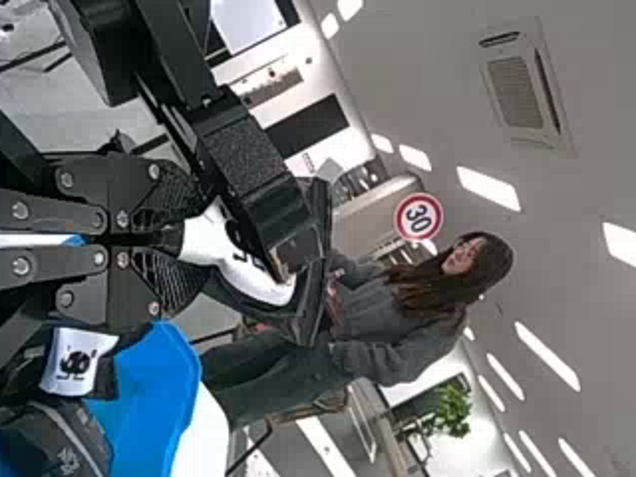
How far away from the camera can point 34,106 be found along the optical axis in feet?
7.782

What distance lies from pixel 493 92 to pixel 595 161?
1034mm

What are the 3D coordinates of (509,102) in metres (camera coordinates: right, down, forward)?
(1.438, -1.022, 3.144)

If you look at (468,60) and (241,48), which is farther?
(241,48)

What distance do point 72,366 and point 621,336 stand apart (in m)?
3.939

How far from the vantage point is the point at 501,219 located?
4263 millimetres

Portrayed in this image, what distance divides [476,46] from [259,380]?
2.955 m

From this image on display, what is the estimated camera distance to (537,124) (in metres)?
2.969

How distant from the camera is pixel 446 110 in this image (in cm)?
424.3

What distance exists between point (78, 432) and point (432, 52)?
4216 millimetres

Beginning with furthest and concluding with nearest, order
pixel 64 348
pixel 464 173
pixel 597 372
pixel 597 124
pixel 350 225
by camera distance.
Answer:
pixel 350 225
pixel 464 173
pixel 597 372
pixel 597 124
pixel 64 348

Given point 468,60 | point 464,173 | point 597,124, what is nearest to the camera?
point 597,124

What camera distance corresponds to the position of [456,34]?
340.5 centimetres

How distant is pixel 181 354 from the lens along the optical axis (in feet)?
1.874

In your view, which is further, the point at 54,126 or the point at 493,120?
the point at 493,120

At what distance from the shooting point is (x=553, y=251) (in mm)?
3600

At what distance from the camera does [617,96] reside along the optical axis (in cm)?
218.7

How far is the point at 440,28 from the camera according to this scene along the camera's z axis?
3601mm

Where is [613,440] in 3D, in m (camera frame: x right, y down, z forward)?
(2.981, 2.043, 4.168)

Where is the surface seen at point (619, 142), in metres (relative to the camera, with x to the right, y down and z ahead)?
(1.701, -0.545, 2.327)

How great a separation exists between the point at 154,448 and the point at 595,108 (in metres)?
2.786

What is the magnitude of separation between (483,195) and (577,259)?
130.7 centimetres

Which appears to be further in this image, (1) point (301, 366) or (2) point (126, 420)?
(1) point (301, 366)
